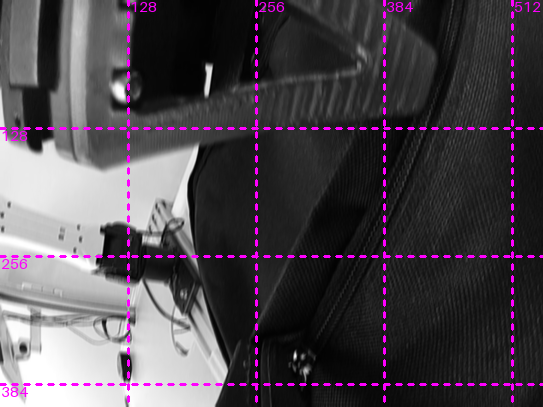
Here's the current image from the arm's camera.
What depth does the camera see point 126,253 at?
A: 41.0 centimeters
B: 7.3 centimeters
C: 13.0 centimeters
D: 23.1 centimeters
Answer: A
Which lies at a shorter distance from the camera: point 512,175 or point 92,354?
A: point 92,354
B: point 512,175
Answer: B
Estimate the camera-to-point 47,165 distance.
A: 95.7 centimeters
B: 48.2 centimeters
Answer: B
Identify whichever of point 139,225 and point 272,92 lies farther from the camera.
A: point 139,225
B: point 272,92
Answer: A
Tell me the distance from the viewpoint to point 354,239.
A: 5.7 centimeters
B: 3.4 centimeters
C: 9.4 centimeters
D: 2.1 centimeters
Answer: C
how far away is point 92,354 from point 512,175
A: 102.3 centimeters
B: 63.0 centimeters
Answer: A
